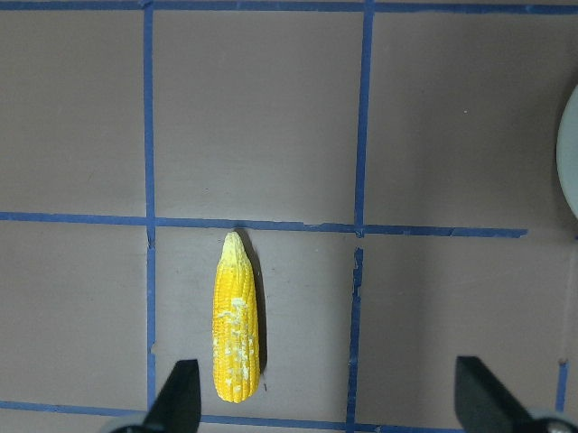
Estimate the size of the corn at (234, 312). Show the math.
Physical size ≈ 18.8 cm
Opposite edges: (233, 232), (237, 402)
Apparent size = √((237 - 233)² + (402 - 232)²) = 170 px
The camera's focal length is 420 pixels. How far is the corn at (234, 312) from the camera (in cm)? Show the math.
Depth = focal length · physical size / apparent size = 420 · 18.8 / 170 = 46.4 cm
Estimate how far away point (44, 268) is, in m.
0.50
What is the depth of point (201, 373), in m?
0.50
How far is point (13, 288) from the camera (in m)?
0.50
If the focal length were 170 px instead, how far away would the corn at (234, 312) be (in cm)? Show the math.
Depth = focal length · physical size / apparent size = 170 · 18.8 / 170 = 18.8 cm
